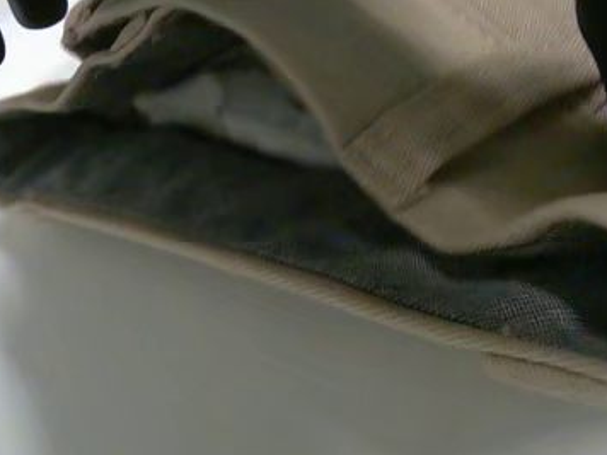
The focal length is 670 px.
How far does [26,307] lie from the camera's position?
0.28 m

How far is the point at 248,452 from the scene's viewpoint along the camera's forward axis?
0.23 meters

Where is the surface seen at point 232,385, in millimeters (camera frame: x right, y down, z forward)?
(-26, 58, 244)

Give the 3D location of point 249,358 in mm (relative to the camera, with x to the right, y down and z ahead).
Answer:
(-21, 49, 251)

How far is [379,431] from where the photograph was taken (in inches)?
8.97

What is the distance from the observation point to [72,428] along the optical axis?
237 millimetres

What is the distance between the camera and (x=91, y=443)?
0.23 meters

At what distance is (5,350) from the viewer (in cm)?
26.3

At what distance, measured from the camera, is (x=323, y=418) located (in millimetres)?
233

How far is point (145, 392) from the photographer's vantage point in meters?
0.24

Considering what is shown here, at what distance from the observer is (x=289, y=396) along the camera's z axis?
239 millimetres

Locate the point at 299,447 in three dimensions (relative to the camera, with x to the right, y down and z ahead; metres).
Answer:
(-0.002, 0.074, 0.226)
